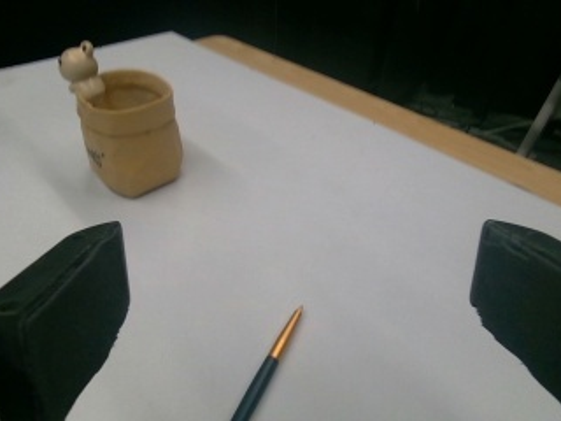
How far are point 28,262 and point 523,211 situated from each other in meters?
0.385

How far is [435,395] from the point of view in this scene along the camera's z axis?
0.668 feet

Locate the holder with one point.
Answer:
(130, 132)

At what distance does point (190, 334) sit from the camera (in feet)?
0.717

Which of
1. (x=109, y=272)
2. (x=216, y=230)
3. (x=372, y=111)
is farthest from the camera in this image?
(x=372, y=111)

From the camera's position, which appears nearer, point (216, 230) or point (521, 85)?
point (216, 230)

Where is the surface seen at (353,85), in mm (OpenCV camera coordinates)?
(292, -507, 1553)

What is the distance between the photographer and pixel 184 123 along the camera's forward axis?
0.403 metres

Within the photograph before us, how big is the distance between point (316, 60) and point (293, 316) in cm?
145.4

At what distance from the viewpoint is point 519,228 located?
79mm

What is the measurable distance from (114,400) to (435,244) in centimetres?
23.6

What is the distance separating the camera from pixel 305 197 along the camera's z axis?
0.323m

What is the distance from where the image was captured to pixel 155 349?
209mm

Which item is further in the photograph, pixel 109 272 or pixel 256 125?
pixel 256 125

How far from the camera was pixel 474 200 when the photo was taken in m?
0.336

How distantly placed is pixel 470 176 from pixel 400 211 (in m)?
0.097

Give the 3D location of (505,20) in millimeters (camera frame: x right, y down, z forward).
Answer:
(983, -832, 1698)

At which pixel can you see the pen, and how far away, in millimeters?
[265, 369], 203 millimeters

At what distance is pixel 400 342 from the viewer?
0.741ft
